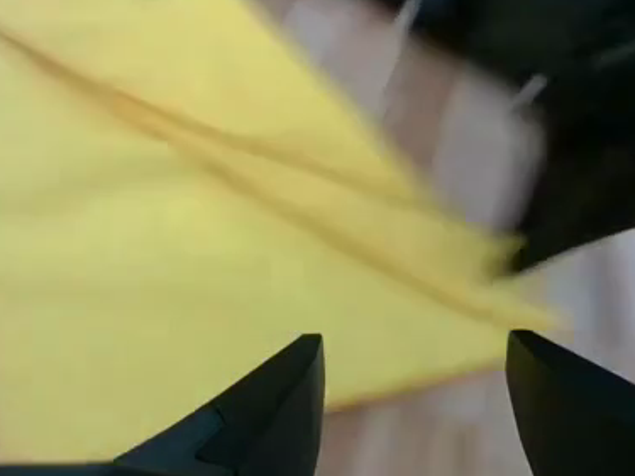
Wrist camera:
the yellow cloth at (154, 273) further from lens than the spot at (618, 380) Yes
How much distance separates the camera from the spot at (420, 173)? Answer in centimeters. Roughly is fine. 30 centimeters
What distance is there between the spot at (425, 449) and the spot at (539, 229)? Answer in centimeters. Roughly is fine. 11 centimeters
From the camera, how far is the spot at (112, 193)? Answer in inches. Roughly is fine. 9 inches
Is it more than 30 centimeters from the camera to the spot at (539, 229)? No
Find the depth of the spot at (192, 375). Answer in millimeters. 183 millimeters
